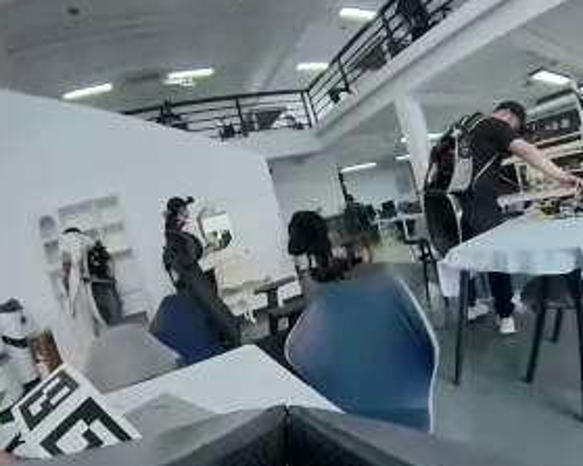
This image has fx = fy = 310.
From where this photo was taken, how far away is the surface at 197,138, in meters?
It's about 3.652 m away.

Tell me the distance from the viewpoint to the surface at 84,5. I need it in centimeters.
Roughly 415.5 cm from the viewpoint.

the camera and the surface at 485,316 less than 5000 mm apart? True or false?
true

